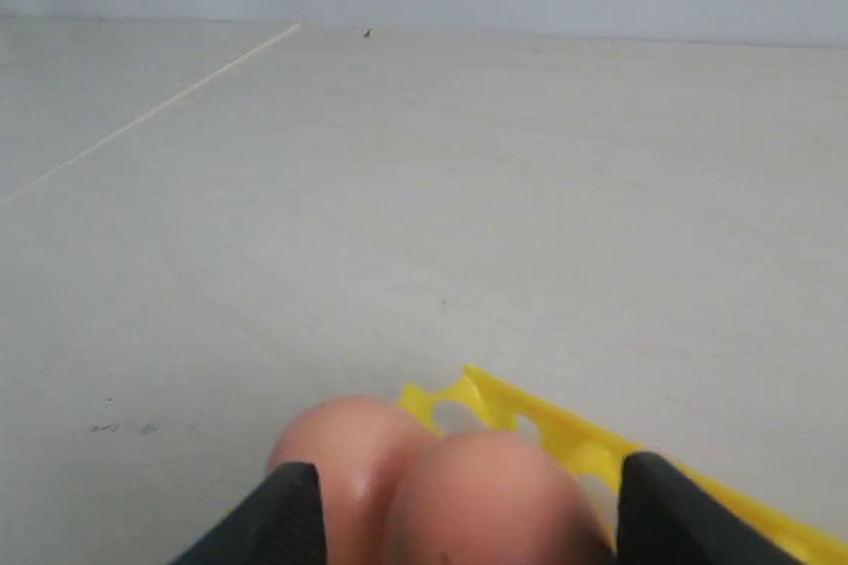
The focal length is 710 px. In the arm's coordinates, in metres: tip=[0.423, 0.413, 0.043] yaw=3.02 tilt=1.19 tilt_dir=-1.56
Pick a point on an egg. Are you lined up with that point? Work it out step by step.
Egg: pixel (499, 558)
Going straight down, the gripper lands at: (469, 511)
Gap right in the picture ≈ 0.007 m
Gap up in the picture ≈ -0.012 m
Picture right, in the arm's axes = (cos(yaw), sin(yaw)) = (cos(3.02), sin(3.02)) = (-0.993, 0.121)
Picture up, in the arm's axes = (-sin(yaw), cos(yaw)) = (-0.121, -0.993)
Move = gap right * picture right + gap up * picture up = 0.007 * (-0.993, 0.121) + (-0.012) * (-0.121, -0.993) = (-0.005, 0.013) m
Goal = tip + move = (0.423, 0.413) + (-0.005, 0.013) = (0.418, 0.426) m
Length of the move = sqrt((-0.005)^2 + 0.013^2) = 0.014 m
Lined up (within 0.02 m)? 0.014 < 0.02, so yes
